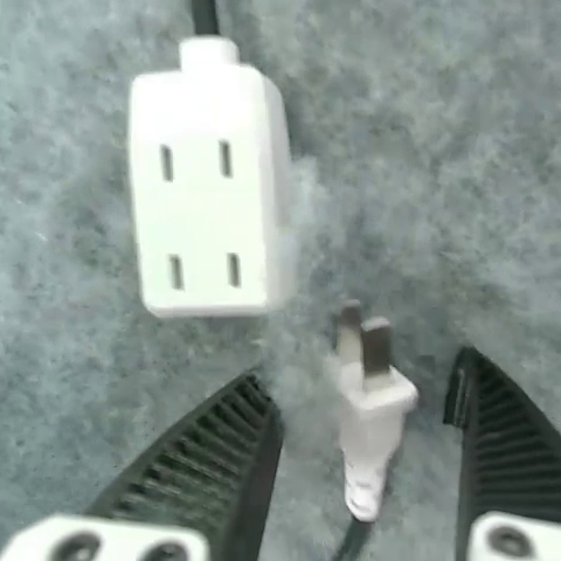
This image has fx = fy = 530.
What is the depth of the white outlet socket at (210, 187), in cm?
10.8
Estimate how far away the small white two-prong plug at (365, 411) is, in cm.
11.9
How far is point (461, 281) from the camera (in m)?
0.12
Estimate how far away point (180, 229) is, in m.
0.11
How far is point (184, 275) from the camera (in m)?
0.11
